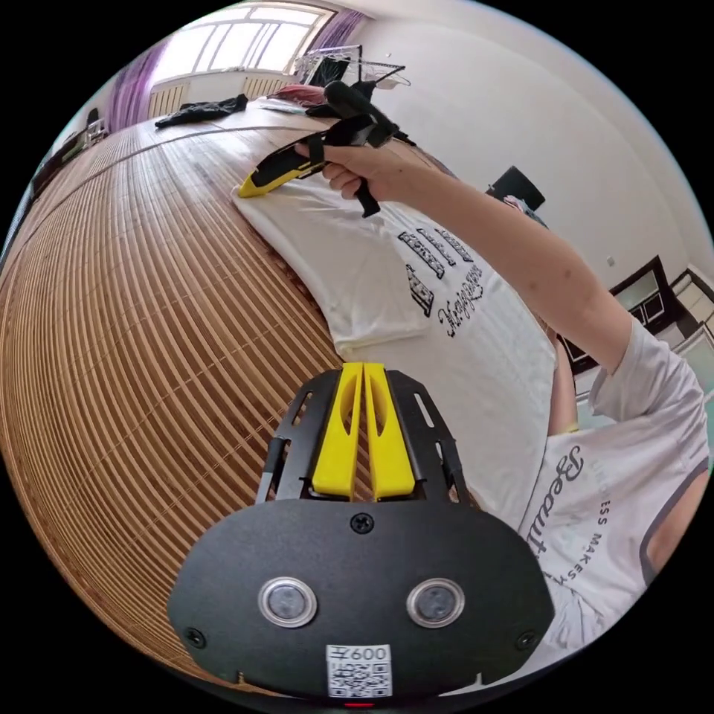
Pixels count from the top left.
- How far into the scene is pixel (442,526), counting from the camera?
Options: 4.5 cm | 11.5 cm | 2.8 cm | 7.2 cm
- 4.5 cm
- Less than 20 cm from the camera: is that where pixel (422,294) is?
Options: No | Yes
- No
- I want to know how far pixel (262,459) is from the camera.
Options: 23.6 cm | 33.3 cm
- 23.6 cm
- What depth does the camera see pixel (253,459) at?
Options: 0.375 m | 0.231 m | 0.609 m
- 0.231 m
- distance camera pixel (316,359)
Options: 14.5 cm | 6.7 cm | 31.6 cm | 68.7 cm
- 31.6 cm
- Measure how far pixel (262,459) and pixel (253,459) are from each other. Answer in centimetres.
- 1.1 cm.
